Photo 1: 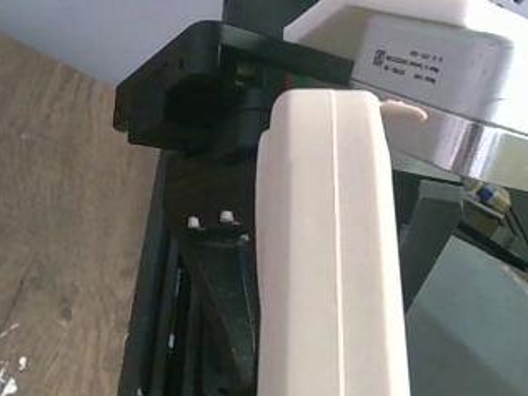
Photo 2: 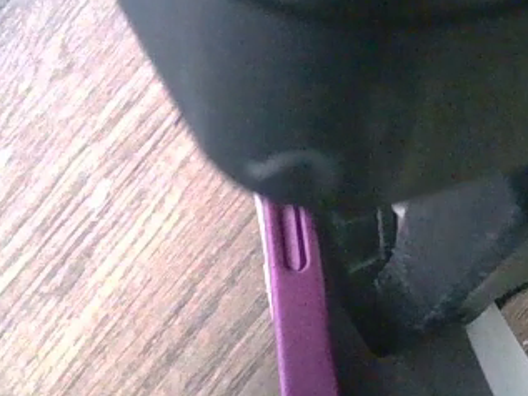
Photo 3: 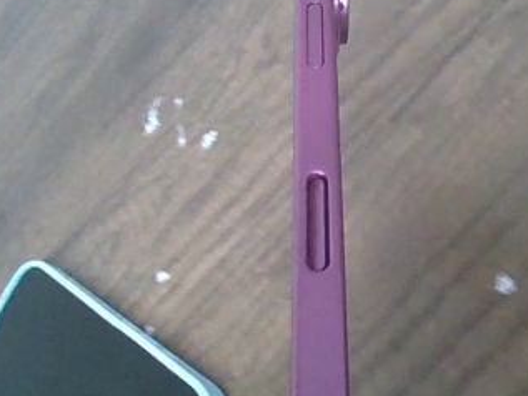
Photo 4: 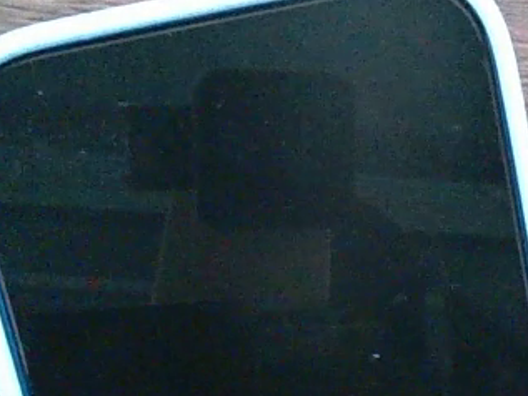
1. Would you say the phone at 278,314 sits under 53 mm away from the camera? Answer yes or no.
no
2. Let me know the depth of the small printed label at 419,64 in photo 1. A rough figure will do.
121 mm
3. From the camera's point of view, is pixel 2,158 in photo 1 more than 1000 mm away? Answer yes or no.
no
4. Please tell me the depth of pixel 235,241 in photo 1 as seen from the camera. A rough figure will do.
197 mm
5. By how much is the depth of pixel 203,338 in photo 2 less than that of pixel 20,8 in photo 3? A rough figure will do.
292 mm
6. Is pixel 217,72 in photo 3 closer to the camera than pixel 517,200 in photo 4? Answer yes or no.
no
